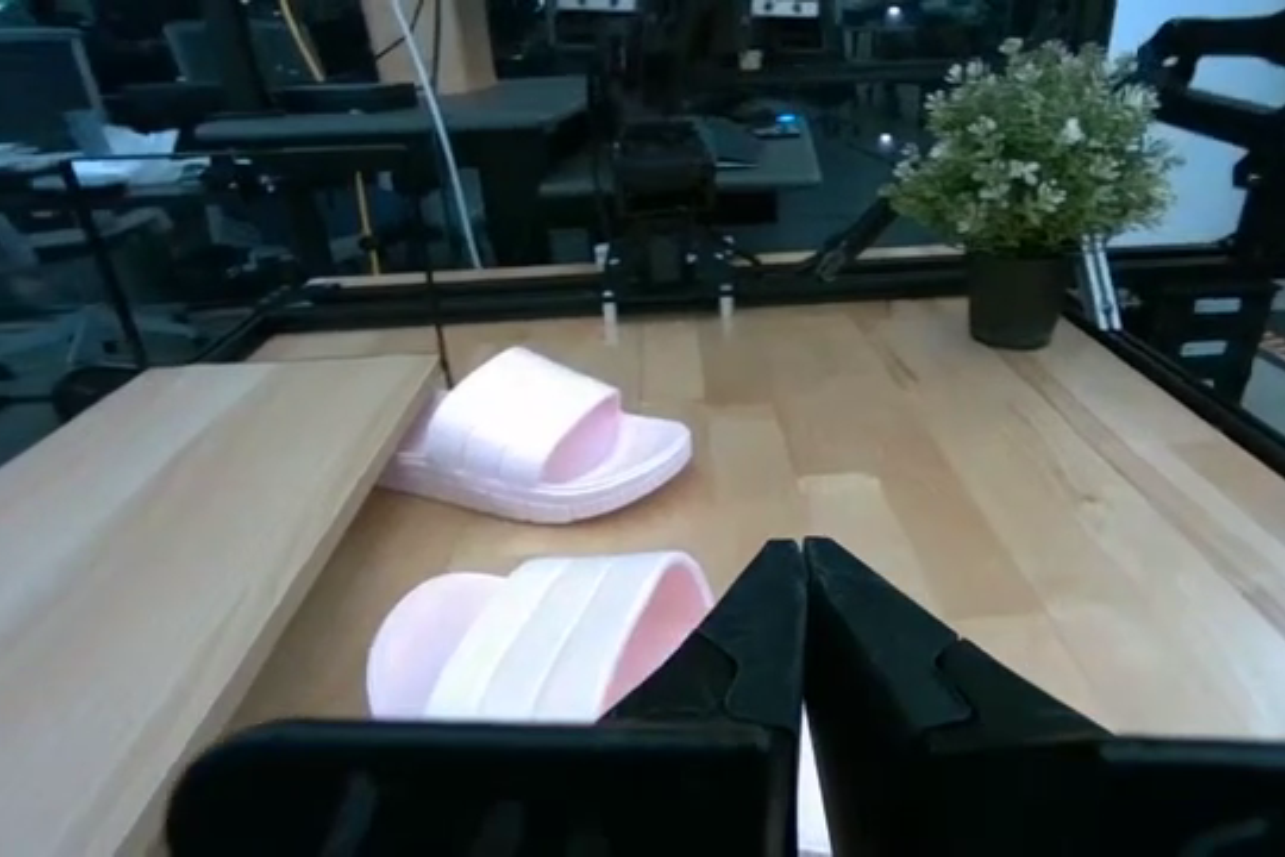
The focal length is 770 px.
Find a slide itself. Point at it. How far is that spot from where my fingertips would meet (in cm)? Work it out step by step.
Where the fingertips would meet: at (797, 572), depth: about 11.0 cm
Slide itself: at (524, 451), depth: about 41.6 cm
Ahead = object depth - fingertip depth = 41.6 - 11.0 = 30.6 cm
Right of the fingertips: about -11.8 cm
Down from the fingertips: about -1.2 cm
Distance = sqrt(ahead^2 + right^2 + down^2) = sqrt(30.6^2 + (-11.8)^2 + (-1.2)^2) = 32.8 cm
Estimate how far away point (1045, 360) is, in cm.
60.5
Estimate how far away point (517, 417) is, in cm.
42.3
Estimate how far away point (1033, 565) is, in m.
0.380
